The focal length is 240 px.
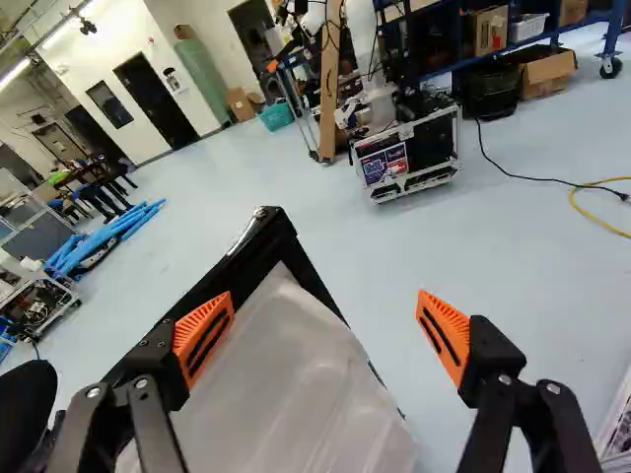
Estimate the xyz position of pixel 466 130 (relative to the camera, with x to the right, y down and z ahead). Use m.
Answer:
(1.098, -0.910, 1.806)

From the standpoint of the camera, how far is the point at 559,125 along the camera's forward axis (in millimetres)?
1461

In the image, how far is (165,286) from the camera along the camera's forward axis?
1.75 m

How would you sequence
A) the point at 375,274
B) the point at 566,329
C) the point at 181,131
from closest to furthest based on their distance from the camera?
the point at 566,329
the point at 375,274
the point at 181,131

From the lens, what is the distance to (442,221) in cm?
123.3

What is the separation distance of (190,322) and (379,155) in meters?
1.33

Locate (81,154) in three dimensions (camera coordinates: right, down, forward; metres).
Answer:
(-6.410, -2.458, 5.962)

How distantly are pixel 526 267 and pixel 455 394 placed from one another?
573 millimetres

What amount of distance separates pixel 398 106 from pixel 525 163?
0.80 metres

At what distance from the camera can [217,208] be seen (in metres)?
2.49

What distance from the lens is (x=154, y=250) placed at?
7.491ft

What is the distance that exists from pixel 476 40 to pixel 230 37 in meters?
5.97

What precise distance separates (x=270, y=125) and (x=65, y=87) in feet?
17.83

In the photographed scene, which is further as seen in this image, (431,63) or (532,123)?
(431,63)

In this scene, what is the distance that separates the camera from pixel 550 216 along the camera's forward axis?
1.02m

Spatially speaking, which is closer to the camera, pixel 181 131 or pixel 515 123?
pixel 515 123

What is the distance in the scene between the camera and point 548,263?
884 millimetres

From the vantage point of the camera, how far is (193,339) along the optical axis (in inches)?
5.04

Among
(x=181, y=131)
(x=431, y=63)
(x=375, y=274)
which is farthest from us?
(x=181, y=131)

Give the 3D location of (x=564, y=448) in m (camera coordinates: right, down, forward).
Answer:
(0.083, 0.070, 0.077)

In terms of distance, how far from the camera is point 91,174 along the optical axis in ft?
14.52

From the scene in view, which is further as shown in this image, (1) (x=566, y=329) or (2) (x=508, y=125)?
(2) (x=508, y=125)

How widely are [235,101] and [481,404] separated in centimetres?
689.0
